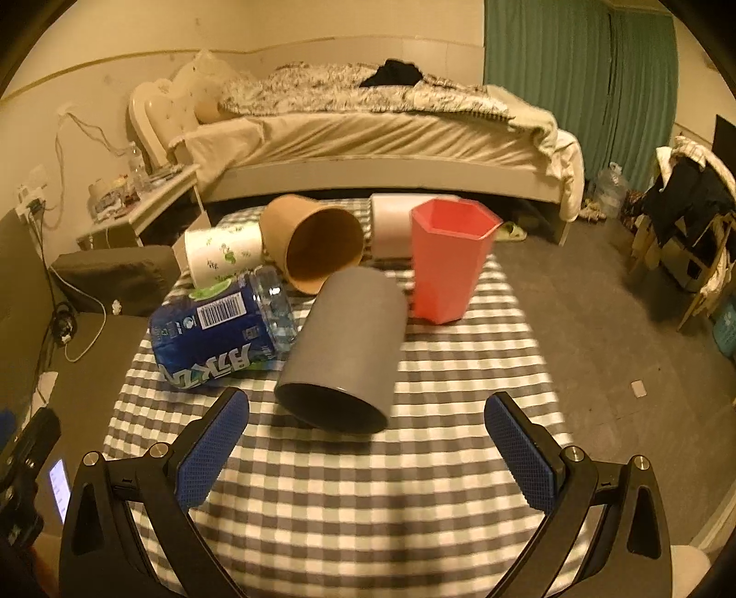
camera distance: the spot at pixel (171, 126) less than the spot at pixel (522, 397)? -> no
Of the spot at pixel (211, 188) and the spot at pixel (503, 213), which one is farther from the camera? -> That would be the spot at pixel (503, 213).
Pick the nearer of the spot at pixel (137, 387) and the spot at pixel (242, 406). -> The nearer one is the spot at pixel (242, 406).
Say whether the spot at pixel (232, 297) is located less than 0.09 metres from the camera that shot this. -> no
